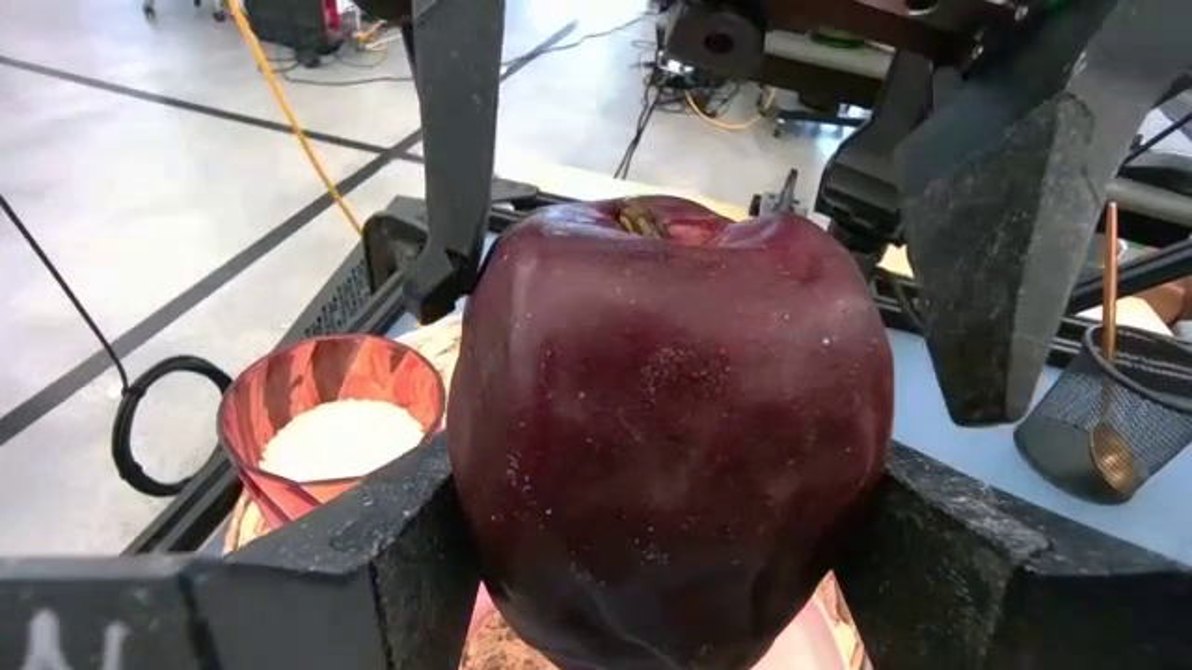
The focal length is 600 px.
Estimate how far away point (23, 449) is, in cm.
129.9
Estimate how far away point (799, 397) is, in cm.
7.3
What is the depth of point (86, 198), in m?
2.070
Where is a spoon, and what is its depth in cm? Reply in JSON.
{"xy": [1109, 447], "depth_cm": 41.4}
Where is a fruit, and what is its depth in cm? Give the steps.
Location: (494, 505)
Edges: (447, 432), (891, 432)
Apparent span = 891 - 447 = 444 px
Physical span ≈ 5.9 cm
Depth = focal length · physical span / apparent span = 600 · 5.9 / 444 = 8.0 cm
